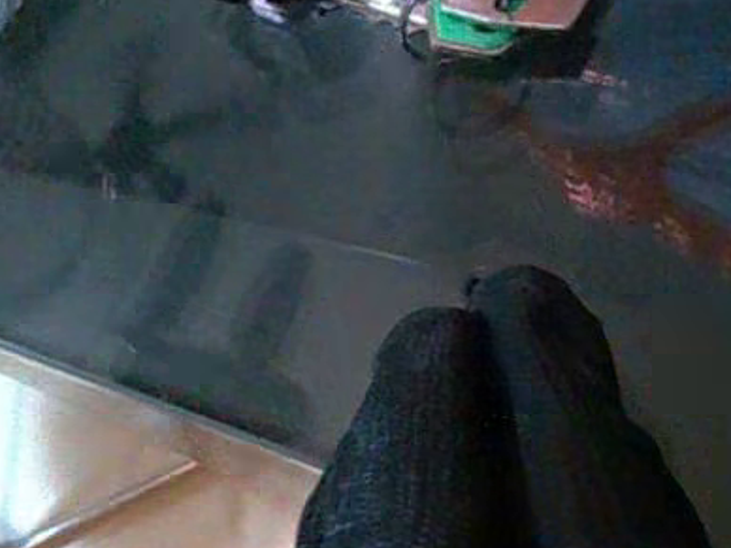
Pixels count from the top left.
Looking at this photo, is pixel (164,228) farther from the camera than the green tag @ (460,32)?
Yes.

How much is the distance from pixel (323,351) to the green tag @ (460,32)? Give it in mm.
60 mm.

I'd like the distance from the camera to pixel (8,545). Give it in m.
0.875 m.

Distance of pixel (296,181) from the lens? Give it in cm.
15.8 cm.

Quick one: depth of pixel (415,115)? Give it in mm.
150 mm.

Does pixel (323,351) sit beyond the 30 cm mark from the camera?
No.

